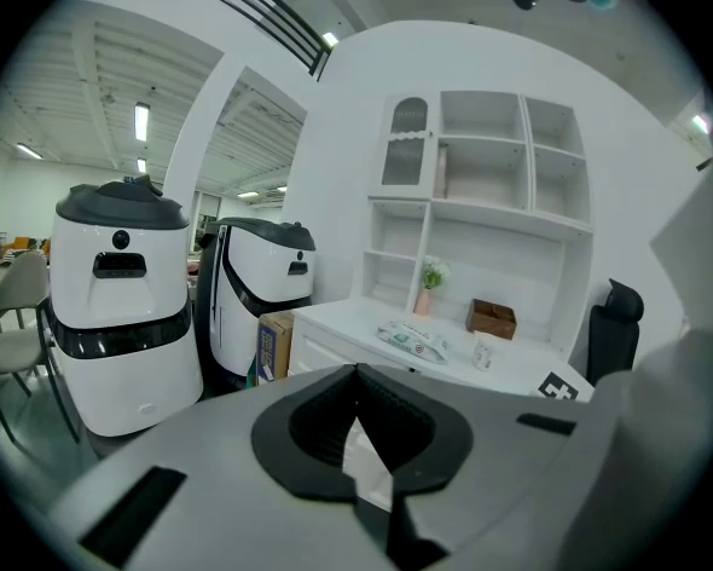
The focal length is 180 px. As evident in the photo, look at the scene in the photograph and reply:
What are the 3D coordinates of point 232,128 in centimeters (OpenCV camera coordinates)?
(-174.7, -219.9, 175.5)

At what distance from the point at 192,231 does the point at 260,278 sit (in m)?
4.991

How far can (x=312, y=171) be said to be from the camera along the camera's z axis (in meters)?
1.284

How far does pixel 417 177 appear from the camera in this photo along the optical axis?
2.267ft

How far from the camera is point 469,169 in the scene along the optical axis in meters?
0.777

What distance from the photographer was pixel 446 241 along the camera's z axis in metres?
0.873

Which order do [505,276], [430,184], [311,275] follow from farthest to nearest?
[311,275]
[505,276]
[430,184]

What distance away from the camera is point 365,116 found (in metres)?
1.016

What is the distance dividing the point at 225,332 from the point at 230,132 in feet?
9.508

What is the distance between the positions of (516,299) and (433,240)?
1.693ft

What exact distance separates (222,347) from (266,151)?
10.394 feet

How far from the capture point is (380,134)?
75.6 cm

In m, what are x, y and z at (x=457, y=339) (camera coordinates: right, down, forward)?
(0.358, 0.193, 0.587)

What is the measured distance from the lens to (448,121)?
0.763 m

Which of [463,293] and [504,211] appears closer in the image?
[504,211]

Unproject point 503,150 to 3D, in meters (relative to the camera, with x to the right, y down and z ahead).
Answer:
(0.653, -0.593, 0.557)

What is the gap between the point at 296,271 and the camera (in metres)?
0.976

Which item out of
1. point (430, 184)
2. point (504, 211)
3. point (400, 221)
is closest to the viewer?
point (504, 211)

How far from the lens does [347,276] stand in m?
1.152

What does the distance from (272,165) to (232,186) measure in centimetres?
173.3

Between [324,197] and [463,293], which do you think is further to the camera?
[324,197]

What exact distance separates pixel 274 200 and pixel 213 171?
1.660m
